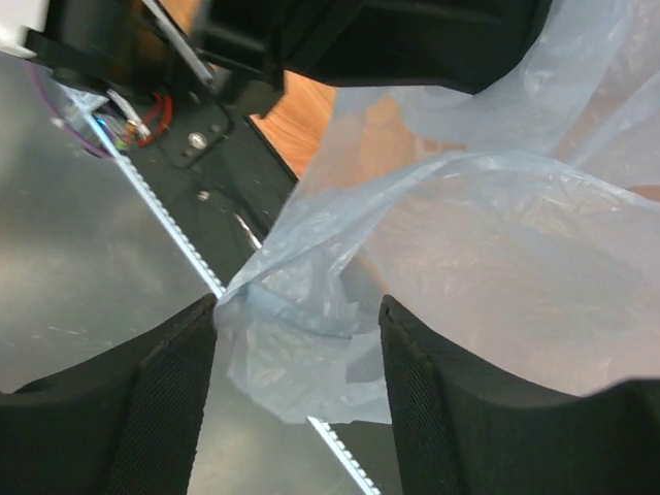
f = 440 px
**Tell me how far it is between the spot at column 263, row 216 and the spot at column 221, row 248. Use m.**
approx 0.052 meters

**How far away from the viewer does the spot at column 93, row 21 sit? Use m.**
Looks like 0.284 meters.

**Work out how far the spot at column 303, row 113 is from the camera's viewpoint. Use m.**
Estimated at 0.402 meters.

**Work out how much farther the spot at column 287, row 110 lies from the camera than the spot at column 158, row 360 does. Use m.**
Approximately 0.314 meters.

**The spot at column 39, row 125 is how far from the camera? Use m.**
The spot at column 39, row 125 sits about 0.446 meters away.

**The spot at column 39, row 125 to the spot at column 158, row 360, how far? Use m.**
I'd say 0.470 meters.

**What depth would a depth sensor at the camera report for the spot at column 221, row 248? Use m.**
I'd estimate 0.422 meters.

**how about the spot at column 263, row 216, is it farther than 1 meter from the camera**
no

